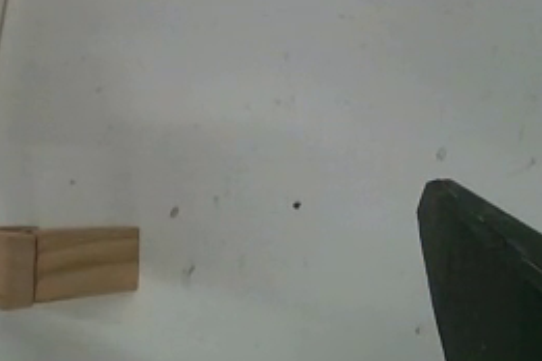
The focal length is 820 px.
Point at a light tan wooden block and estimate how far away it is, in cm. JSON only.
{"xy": [79, 260], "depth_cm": 35.3}
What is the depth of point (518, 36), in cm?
28.0
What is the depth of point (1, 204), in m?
0.45
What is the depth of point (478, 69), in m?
0.29
